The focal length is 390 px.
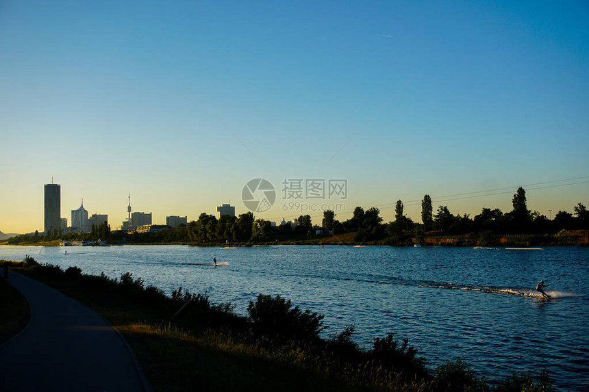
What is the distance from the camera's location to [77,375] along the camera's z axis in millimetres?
10336

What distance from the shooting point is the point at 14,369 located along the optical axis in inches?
428

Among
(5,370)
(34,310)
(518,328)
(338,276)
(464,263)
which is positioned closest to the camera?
(5,370)

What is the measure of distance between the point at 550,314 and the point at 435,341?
43.7ft

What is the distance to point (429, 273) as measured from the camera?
58.4 metres

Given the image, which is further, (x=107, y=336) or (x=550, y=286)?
(x=550, y=286)

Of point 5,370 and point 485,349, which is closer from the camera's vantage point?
point 5,370

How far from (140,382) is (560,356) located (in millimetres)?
20785

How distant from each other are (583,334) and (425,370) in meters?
15.0

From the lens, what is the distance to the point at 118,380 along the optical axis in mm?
10016

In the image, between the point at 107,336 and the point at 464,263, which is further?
the point at 464,263

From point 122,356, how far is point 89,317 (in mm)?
8798

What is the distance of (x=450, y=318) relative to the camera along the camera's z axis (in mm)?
28531

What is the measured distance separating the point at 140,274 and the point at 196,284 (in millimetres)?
19546

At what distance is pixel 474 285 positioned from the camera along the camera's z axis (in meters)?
45.2

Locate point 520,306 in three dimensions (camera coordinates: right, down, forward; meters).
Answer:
(19.27, 9.39, 33.19)

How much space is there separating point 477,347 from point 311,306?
14393 millimetres

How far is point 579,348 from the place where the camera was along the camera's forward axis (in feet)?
69.5

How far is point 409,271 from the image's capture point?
205 ft

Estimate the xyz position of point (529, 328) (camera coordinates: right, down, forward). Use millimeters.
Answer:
(15441, 8746, 25656)

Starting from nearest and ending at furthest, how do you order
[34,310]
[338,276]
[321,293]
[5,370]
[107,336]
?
[5,370]
[107,336]
[34,310]
[321,293]
[338,276]

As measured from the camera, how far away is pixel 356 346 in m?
19.1

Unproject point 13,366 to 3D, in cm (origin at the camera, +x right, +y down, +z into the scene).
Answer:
(-805, 488, 1116)
